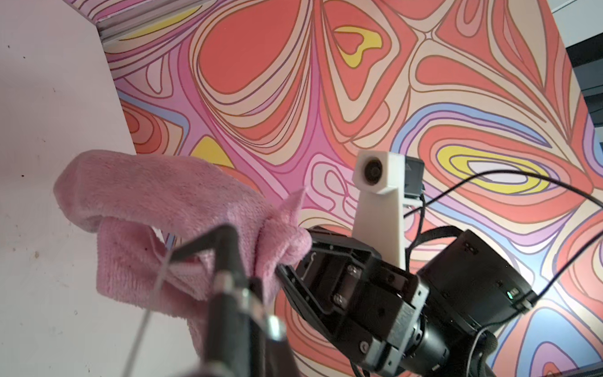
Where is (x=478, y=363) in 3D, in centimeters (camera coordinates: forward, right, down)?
(30.8, 15.2, 14.3)

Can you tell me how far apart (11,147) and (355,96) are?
1.986 ft

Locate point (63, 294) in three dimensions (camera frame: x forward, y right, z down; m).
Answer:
(0.296, -0.257, 0.107)

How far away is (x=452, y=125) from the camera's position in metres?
0.71

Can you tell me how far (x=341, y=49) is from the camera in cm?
67.6

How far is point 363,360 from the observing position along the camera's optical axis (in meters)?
0.21

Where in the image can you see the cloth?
(164,204)

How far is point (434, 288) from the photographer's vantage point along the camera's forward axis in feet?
0.96

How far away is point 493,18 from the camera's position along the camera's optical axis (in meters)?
0.70

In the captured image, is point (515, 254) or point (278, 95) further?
point (515, 254)

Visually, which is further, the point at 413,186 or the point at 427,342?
the point at 427,342

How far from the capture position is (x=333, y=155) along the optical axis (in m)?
0.69

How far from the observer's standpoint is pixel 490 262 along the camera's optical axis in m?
0.28

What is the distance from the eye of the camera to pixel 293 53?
0.67 metres

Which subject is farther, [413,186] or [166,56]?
[166,56]

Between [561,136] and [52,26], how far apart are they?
3.243ft

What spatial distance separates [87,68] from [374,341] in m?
0.57

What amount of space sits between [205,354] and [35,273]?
1.019 feet
